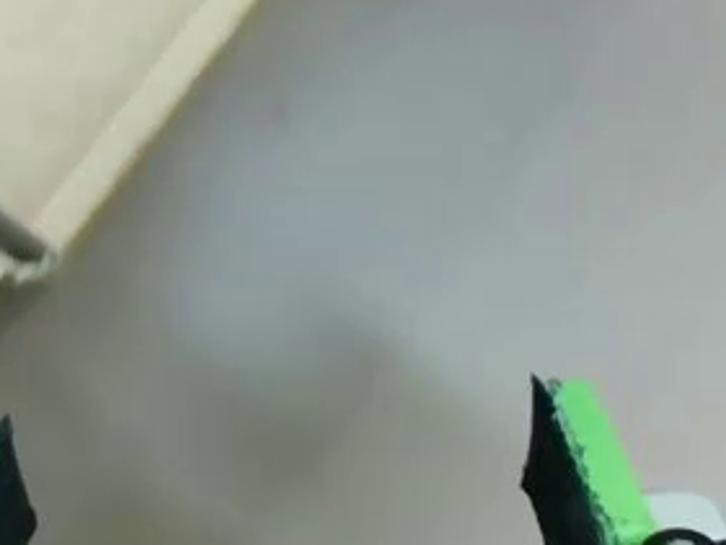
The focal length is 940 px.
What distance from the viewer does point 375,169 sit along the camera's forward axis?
252 mm

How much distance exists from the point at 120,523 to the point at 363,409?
0.233 feet

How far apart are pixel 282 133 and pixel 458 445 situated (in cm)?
9.8

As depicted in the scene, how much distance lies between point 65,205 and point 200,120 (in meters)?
0.11

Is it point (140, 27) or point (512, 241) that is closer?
point (140, 27)

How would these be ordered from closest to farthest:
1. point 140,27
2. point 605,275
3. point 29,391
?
1. point 140,27
2. point 29,391
3. point 605,275

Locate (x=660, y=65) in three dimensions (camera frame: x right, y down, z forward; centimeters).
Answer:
(9.2, -6.1, 27.5)

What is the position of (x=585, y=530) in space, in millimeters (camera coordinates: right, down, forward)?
(30, 34, 119)

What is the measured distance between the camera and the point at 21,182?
5.09 inches

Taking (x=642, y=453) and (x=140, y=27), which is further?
(x=642, y=453)

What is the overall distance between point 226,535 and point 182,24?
15.2 cm

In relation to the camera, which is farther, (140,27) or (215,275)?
(215,275)

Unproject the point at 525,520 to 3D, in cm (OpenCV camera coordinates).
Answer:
(4.8, 7.1, 26.3)

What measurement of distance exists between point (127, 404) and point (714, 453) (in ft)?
0.58

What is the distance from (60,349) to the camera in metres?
0.23

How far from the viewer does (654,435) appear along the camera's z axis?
0.897ft

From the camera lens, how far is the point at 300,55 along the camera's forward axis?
0.25 meters

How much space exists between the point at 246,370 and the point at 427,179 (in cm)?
7.1

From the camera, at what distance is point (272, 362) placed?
245mm

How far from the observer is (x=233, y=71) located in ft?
0.80

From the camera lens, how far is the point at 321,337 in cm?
24.9

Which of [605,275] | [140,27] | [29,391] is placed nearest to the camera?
[140,27]

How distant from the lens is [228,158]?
0.24 m
